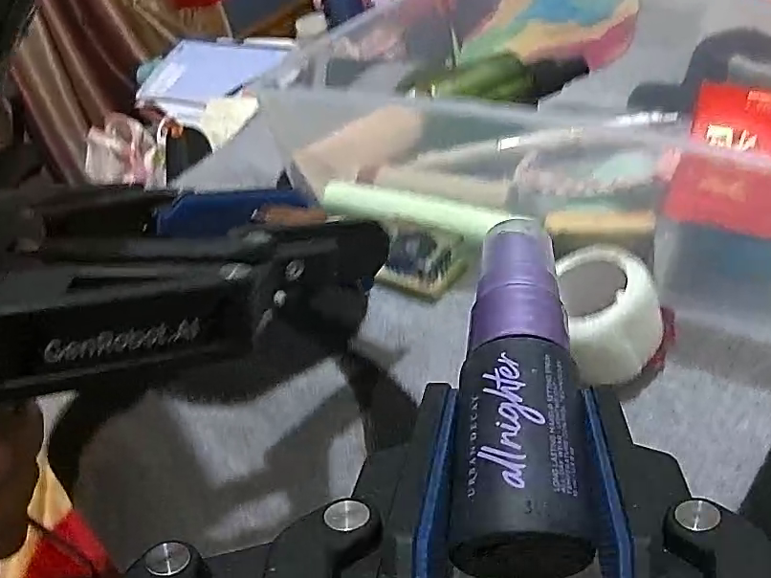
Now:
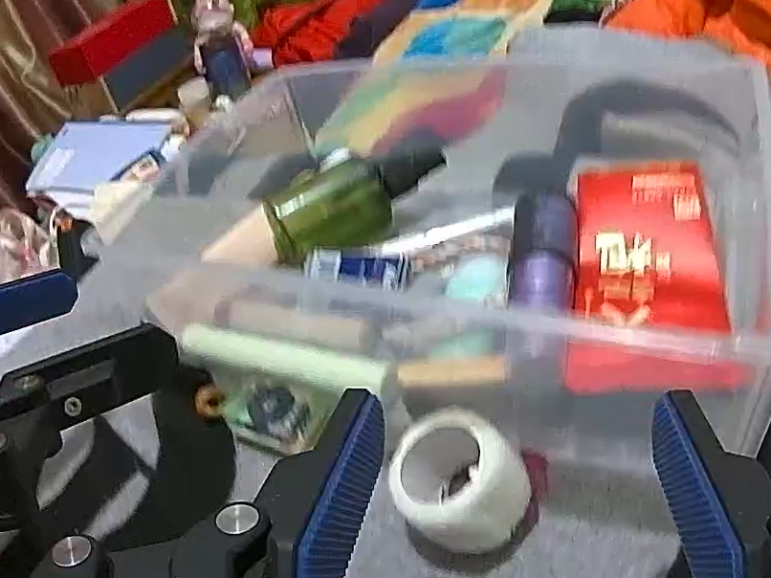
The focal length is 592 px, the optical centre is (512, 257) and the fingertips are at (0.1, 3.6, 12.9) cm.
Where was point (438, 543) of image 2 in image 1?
[573, 370]
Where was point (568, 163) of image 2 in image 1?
[696, 86]
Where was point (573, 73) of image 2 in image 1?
[702, 18]
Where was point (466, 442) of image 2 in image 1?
[612, 275]
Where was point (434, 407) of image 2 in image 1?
[583, 246]
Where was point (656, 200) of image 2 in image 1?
[766, 111]
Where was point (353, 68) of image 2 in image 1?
out of view
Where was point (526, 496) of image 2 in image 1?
[659, 336]
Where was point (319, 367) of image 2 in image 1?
[463, 218]
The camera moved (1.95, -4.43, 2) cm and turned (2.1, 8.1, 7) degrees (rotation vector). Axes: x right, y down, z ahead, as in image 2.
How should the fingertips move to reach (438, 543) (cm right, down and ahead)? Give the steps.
In image 1: (573, 370)
Lens distortion: too large to triangulate
Depth ≈ 16.2 cm
Right of the camera ≈ -2.2 cm
Down from the camera ≈ 8.6 cm
Offset = (right, down, depth) - fingertips = (-2.2, 8.6, 16.2) - (0.1, 3.6, 12.9) = (-2.3, 5.0, 3.3) cm
Would closing now pinch that exact spot? no
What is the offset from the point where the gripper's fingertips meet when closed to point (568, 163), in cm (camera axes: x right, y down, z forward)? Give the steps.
In image 1: (696, 86)
Lens distortion: too large to triangulate
Depth ≈ 29.2 cm
Right of the camera = (x - centre x) · depth / focal length = (568 - 512) · 29.2 / 592 = 2.8 cm
Down from the camera = (y - centre y) · depth / focal length = (163 - 257) · 29.2 / 592 = -4.6 cm
Offset = (right, down, depth) - fingertips = (2.8, -4.6, 29.2) - (0.1, 3.6, 12.9) = (2.7, -8.2, 16.3) cm
Would closing now pinch that exact spot? no
